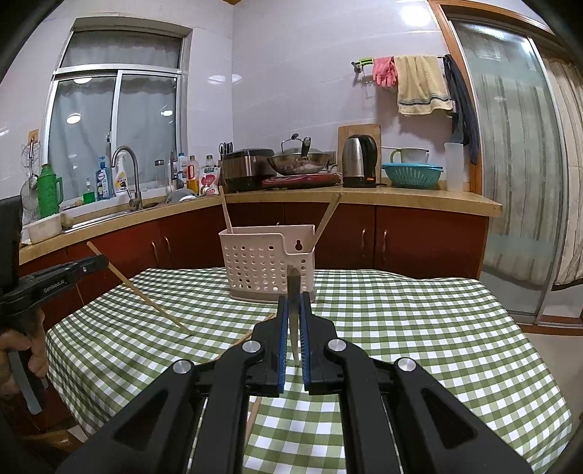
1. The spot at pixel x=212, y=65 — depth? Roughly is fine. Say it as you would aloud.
One hundred forty-one centimetres
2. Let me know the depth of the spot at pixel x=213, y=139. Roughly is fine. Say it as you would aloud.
One hundred fifty-nine centimetres
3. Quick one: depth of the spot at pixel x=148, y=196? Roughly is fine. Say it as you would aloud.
One hundred twenty-two centimetres
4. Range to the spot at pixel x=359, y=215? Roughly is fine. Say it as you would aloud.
Seventy-one centimetres
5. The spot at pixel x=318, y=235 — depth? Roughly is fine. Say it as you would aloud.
Thirty-eight centimetres
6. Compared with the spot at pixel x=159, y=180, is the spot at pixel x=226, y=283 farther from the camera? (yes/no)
No
